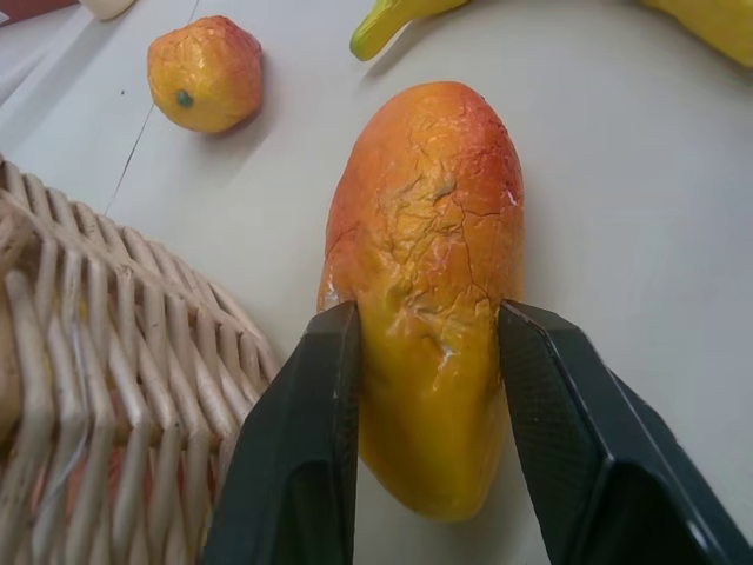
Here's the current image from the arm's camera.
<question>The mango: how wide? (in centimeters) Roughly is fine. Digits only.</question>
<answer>4</answer>
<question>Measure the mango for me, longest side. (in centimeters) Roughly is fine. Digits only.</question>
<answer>10</answer>
